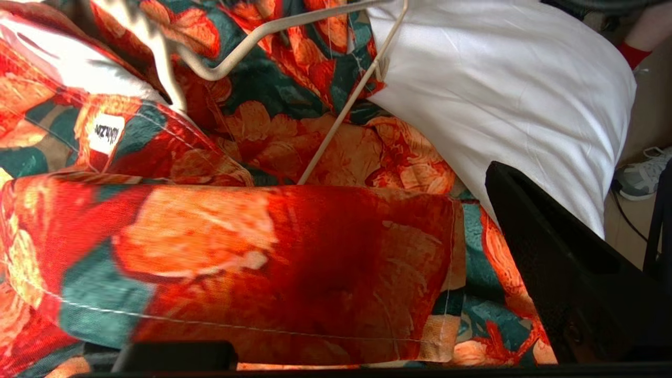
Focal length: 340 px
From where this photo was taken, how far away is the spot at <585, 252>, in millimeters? 87 millimeters
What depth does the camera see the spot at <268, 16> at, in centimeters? 25.9 centimeters
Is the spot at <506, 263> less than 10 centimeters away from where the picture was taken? nope
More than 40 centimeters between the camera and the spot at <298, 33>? nope
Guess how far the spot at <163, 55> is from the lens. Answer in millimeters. 229 millimeters
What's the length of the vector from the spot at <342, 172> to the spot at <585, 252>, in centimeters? 16.1 centimeters
